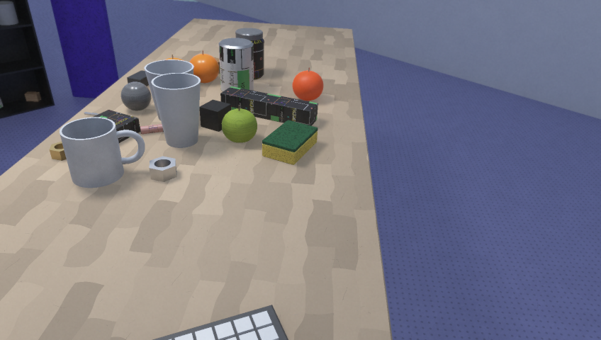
The camera depth at the sponge seen at (289, 142) is 0.735 metres.
Measured from the camera, the cup seen at (178, 107) is 0.715 metres away.
From the lens, the cube seen at (213, 114) is about 0.807 metres away.
Along the camera's viewing axis, the box seen at (271, 105) is 0.858 metres out.
Of the spot at pixel (301, 44) and the spot at pixel (577, 216), the one sitting further away is the spot at pixel (577, 216).
Measured from the camera, the spot at pixel (487, 138) is 2.417 metres away.
Between the spot at pixel (78, 132) and the spot at pixel (531, 315), the object deeper in the scene is the spot at pixel (531, 315).
Between the cup seen at (178, 107) and the box seen at (271, 105), the distance is 0.203 metres.
